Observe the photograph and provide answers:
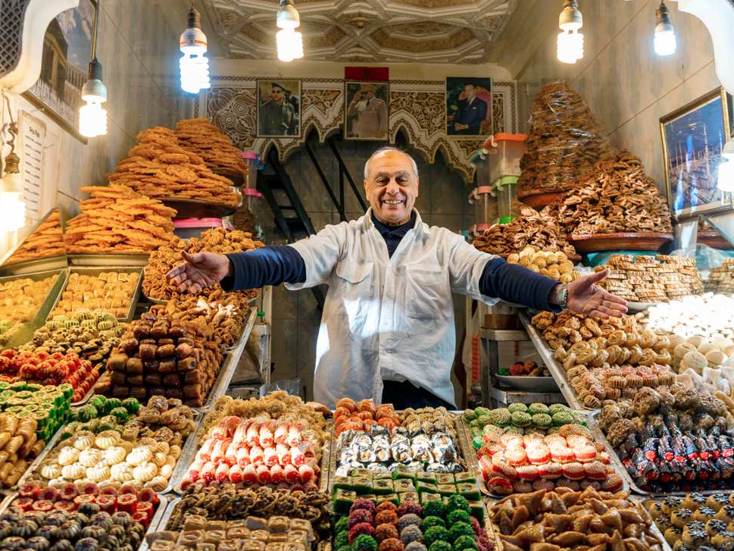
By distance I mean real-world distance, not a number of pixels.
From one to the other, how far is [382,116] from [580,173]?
14.6 ft

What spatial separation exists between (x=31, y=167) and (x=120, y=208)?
0.50 metres

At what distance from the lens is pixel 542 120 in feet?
17.7

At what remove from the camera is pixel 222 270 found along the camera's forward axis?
2527 millimetres

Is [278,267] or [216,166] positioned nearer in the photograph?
[278,267]

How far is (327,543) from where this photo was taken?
152cm

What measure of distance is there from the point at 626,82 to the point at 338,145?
548 centimetres

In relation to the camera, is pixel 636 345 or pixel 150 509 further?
pixel 636 345

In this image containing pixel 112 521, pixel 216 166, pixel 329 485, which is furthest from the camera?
pixel 216 166

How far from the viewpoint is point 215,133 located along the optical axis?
589cm

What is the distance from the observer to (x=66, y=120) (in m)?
4.26

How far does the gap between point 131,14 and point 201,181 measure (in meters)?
1.97

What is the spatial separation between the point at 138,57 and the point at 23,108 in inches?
106

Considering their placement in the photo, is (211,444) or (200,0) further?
(200,0)

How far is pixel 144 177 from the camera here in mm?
4668

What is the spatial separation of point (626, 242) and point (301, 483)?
3021 mm

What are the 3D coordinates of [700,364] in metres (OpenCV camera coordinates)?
(1.30, 0.35, 2.59)

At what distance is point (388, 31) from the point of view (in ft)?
26.7

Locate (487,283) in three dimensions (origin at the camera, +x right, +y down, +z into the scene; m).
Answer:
(0.52, 0.04, 2.88)

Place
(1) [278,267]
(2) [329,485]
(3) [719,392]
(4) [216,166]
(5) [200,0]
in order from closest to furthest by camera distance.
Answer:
(2) [329,485] < (3) [719,392] < (1) [278,267] < (4) [216,166] < (5) [200,0]

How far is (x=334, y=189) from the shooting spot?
33.4 feet

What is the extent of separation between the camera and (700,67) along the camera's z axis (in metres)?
4.12

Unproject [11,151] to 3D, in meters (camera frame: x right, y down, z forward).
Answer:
(-1.62, -0.56, 3.14)
